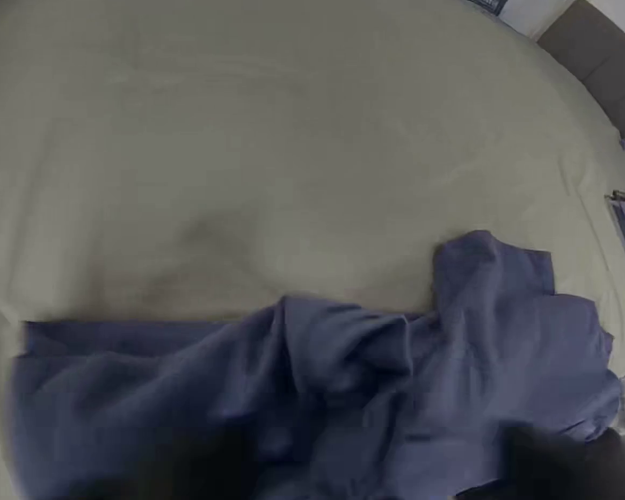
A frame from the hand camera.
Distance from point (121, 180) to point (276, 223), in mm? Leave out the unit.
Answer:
104
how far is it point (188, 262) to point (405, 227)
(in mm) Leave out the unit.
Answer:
139
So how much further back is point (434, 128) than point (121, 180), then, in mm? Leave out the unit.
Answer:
100
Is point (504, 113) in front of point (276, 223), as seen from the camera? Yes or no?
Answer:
No.
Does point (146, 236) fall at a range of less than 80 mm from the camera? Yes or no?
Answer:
No.
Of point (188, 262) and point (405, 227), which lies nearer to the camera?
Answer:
point (188, 262)
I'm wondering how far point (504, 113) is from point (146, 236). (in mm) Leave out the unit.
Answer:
440
